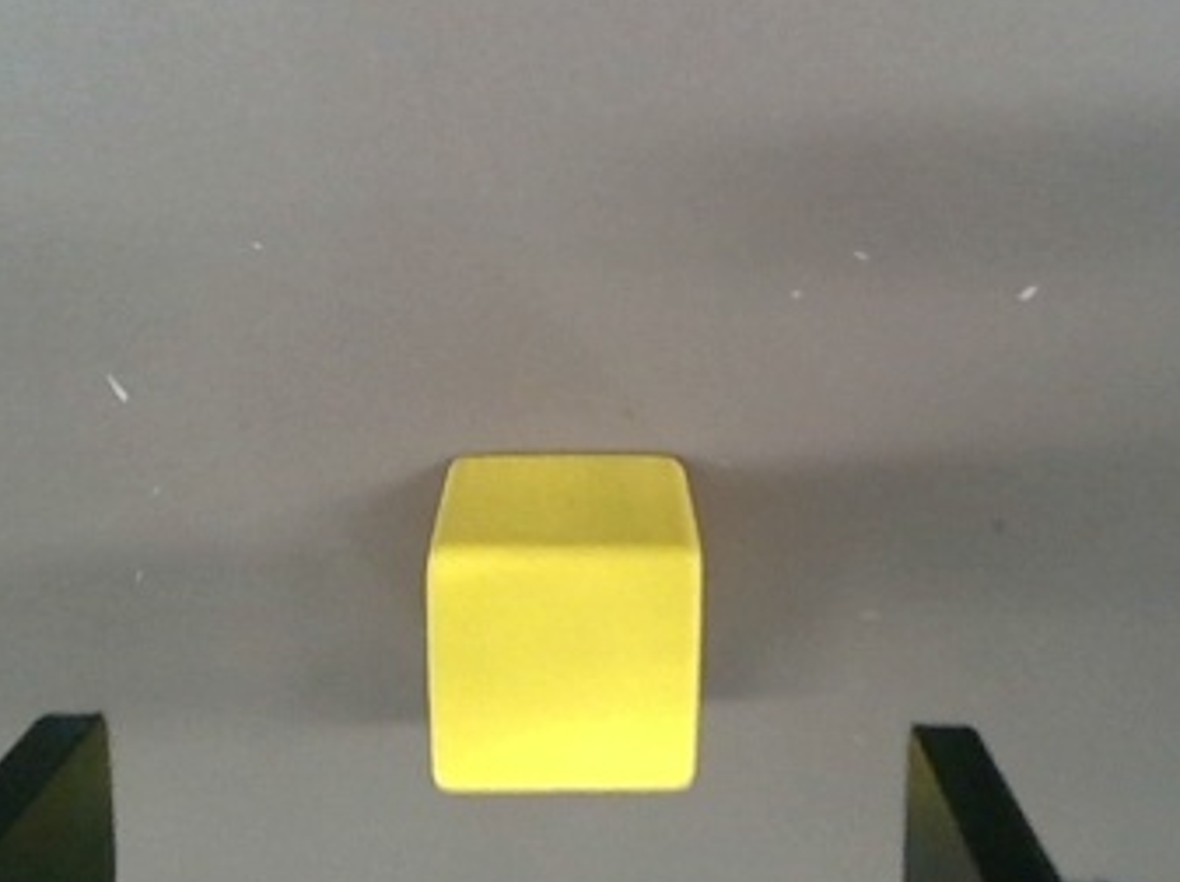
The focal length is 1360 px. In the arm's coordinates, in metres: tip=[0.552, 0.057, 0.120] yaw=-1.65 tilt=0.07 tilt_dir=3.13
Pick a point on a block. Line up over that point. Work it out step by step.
Block: pixel (565, 624)
Where the gripper would land: (550, 434)
Offset right in the picture ≈ 0.003 m
Offset up in the picture ≈ -0.022 m
Picture right, in the arm's axes = (cos(yaw), sin(yaw)) = (cos(-1.65), sin(-1.65)) = (-0.079, -0.997)
Picture up, in the arm's axes = (-sin(yaw), cos(yaw)) = (0.997, -0.079)
Move = offset right · picture right + offset up · picture up = 0.003 · (-0.079, -0.997) + (-0.022) · (0.997, -0.079) = (-0.022, -0.001) m
Target = tip + move = (0.552, 0.057) + (-0.022, -0.001) = (0.530, 0.056) m
Distance to move = √((-0.022)² + (-0.001)²) = 0.022 m
Lined up already (within 0.02 m)? 0.022 ≥ 0.02, so no
